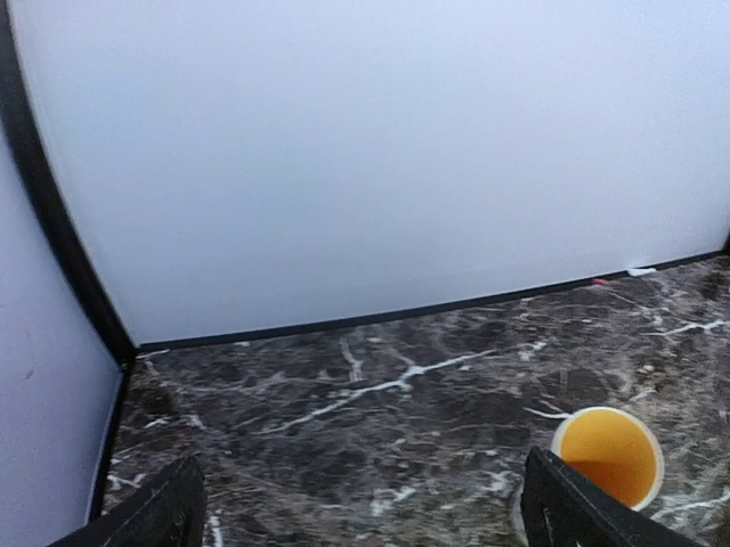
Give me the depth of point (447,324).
48.9 centimeters.

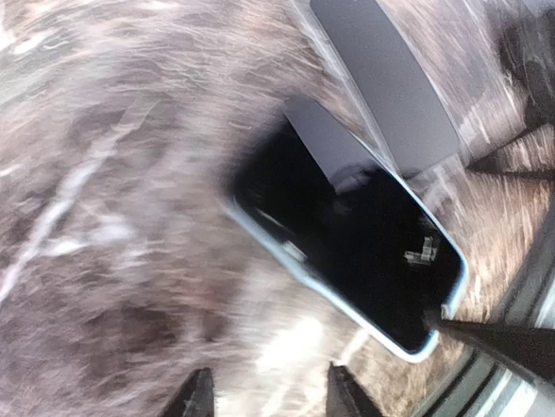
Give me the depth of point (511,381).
19.0 centimeters.

